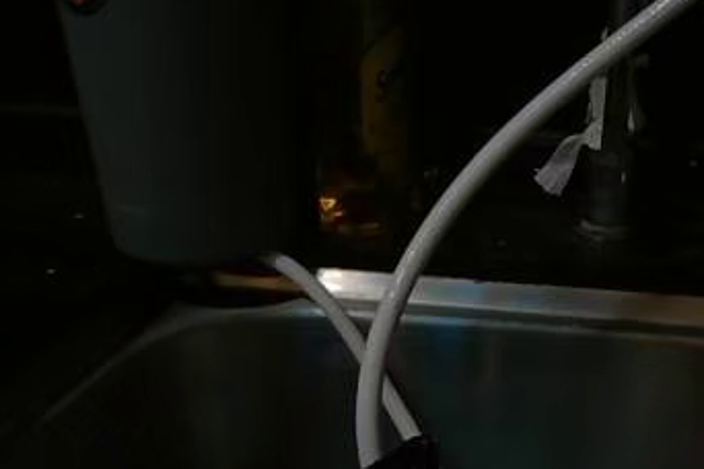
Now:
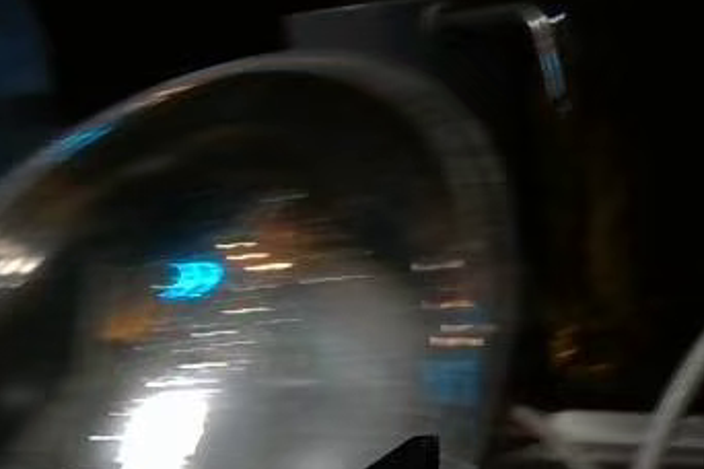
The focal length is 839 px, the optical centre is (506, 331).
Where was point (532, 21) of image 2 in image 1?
out of view
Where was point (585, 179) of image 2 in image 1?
[358, 24]
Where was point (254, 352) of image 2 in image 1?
moved
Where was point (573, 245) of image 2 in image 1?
[343, 95]
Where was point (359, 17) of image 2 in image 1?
out of view
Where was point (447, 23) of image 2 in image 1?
out of view
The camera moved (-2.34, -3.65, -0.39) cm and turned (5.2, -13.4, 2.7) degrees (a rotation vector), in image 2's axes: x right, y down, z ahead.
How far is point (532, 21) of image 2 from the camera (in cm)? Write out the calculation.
In image 1: out of view, so can't triangulate
Depth: about 32.7 cm
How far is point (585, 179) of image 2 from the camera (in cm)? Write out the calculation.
In image 1: (358, 24)
Lens distortion: small
Without the rotation = (358, 24) rotated by (-5.2, 13.4, -2.7) degrees = (545, 114)
Shift in y = 114 - 179 = -65 px
Pixels from centre = 114 - 331 = -217 px
Depth = (focal length * move down - pixels from centre * move ahead) / shift = (839 * (-3.65) - (-217) * (-0.39)) / (-65) = (-3062.35 - 84.63) / (-65) = -3146.98 / (-65) = 48.4 cm
